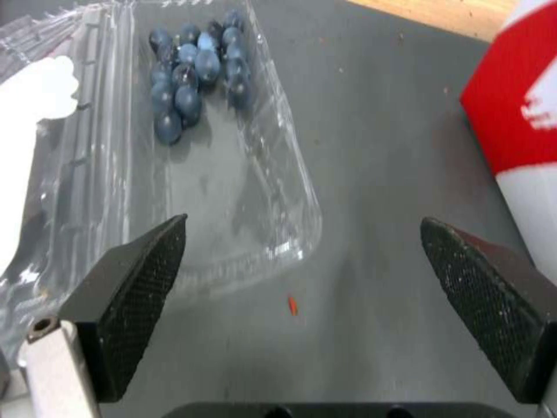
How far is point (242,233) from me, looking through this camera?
181 mm.
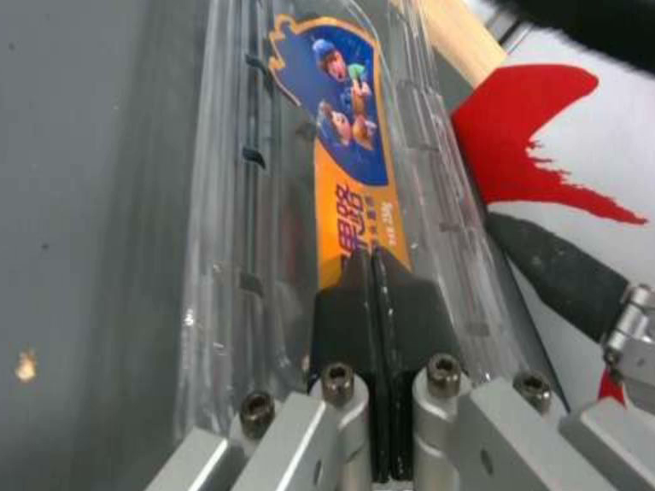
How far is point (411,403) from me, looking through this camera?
100 mm.
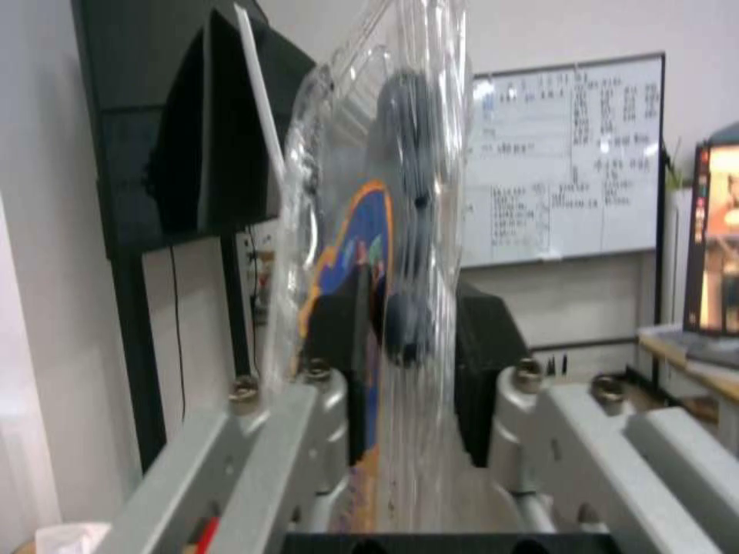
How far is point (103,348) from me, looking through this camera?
770 mm.
